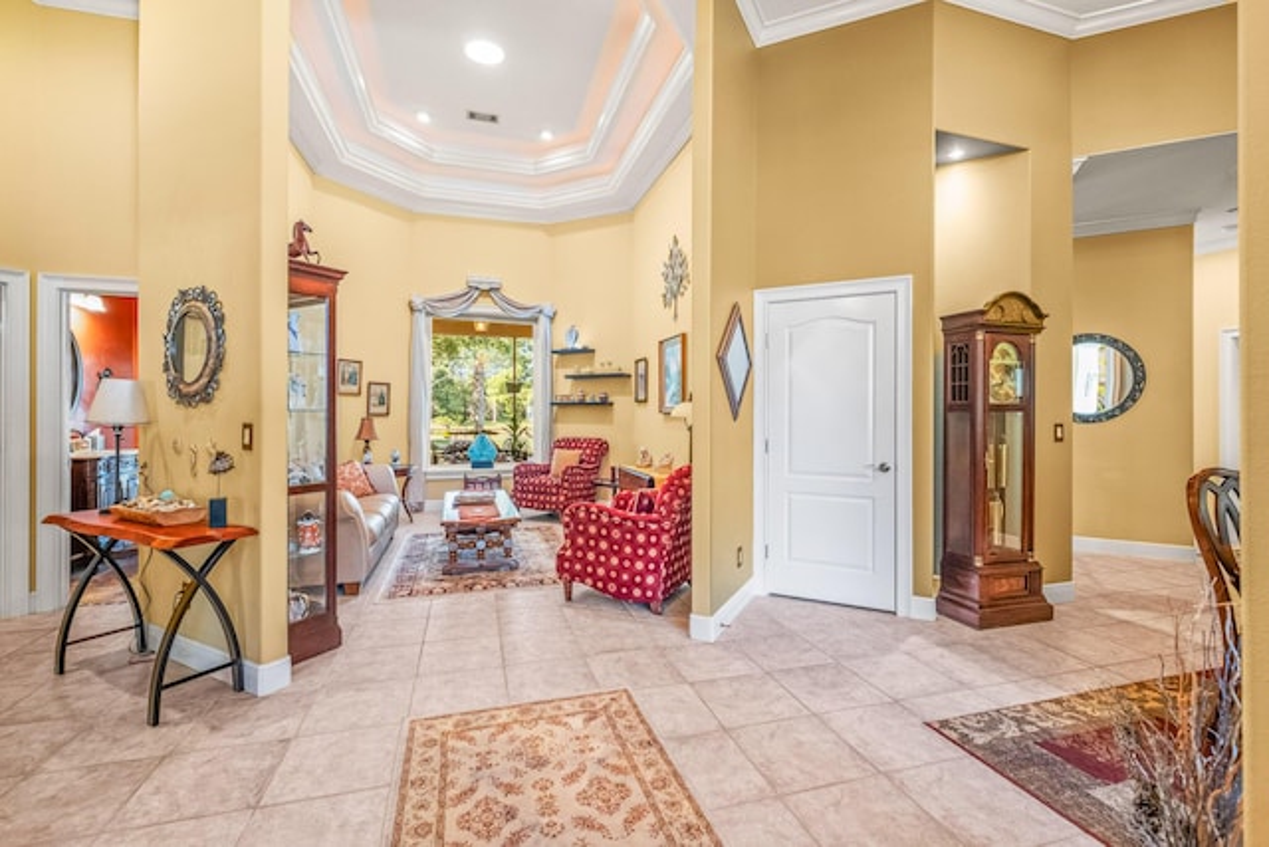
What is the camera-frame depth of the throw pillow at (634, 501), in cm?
405.1
